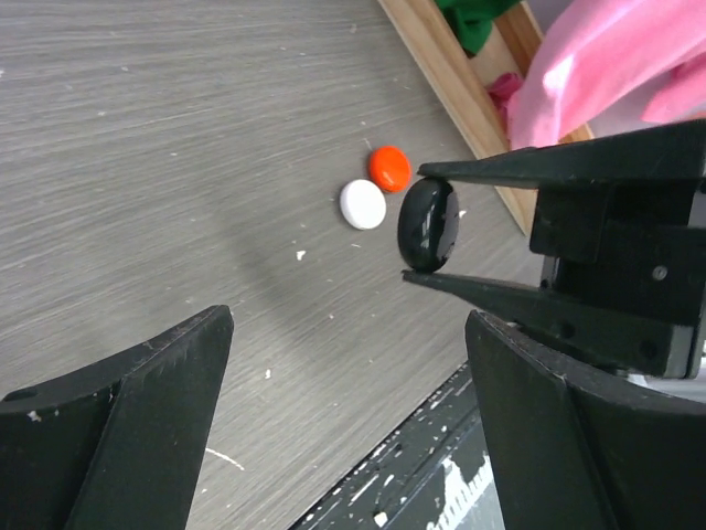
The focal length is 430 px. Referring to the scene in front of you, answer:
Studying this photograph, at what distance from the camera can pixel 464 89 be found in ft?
1.716

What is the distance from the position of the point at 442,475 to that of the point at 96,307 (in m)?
0.358

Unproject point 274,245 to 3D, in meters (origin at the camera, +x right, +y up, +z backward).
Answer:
(-0.068, 0.018, -0.372)

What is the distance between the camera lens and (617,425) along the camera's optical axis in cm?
6.3

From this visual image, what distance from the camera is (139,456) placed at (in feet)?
0.270

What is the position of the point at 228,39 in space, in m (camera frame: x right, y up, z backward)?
(-0.110, 0.201, -0.378)

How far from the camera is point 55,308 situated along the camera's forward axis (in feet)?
0.887

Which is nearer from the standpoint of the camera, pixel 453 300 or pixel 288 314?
pixel 288 314

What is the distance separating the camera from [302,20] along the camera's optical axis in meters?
0.434

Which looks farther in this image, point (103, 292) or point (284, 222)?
point (284, 222)

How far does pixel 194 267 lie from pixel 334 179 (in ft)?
0.542

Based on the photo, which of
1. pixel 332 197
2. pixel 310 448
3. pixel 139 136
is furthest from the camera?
pixel 332 197

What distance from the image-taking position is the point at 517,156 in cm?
19.8

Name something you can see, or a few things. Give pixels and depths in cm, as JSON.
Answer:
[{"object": "white round case", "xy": [363, 203], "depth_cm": 41.9}]

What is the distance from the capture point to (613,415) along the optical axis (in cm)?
6.4

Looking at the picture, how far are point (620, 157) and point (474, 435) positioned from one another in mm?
384

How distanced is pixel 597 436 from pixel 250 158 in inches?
13.81

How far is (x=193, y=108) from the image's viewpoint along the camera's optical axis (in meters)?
0.348
